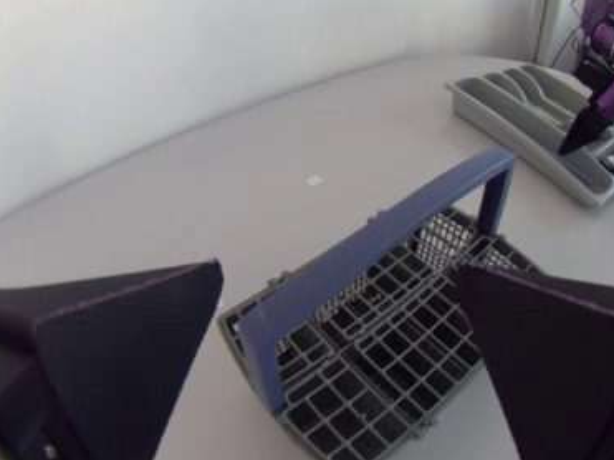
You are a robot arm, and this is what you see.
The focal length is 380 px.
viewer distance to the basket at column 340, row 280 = 16.8cm.
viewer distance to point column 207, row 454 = 29.7cm.
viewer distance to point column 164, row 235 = 49.2cm.
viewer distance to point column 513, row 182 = 50.4cm.
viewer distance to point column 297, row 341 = 24.8cm.
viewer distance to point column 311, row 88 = 75.0cm.
